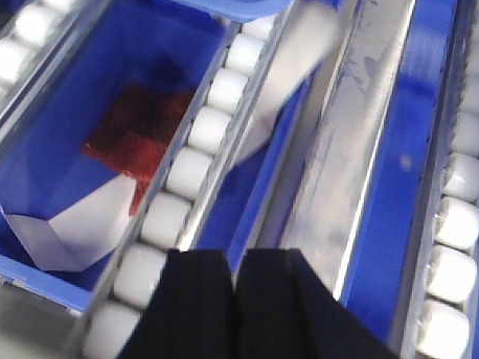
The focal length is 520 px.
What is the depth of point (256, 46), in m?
0.39
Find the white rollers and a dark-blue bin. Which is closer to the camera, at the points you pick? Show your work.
White rollers: at (210, 126), depth ≈ 34.0 cm
Dark-blue bin: at (54, 172), depth ≈ 83.3 cm
Comparison: 34.0 < 83.3
Closer to the camera: white rollers
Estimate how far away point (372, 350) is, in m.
0.08
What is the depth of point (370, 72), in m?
0.35
